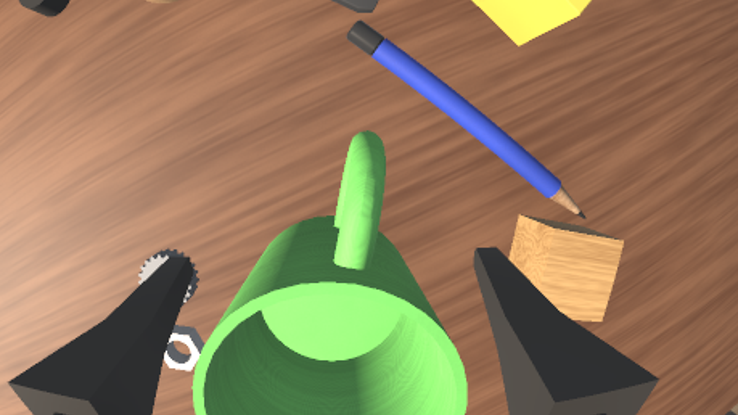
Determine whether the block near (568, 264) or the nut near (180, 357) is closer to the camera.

The block.

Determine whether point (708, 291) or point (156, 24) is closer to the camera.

Point (156, 24).

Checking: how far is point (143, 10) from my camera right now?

174 mm.

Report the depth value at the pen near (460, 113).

183 mm.

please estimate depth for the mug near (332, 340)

199 mm.

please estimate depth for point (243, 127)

186 mm.

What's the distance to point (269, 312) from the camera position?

195 mm.

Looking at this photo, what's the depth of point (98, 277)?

190 mm.

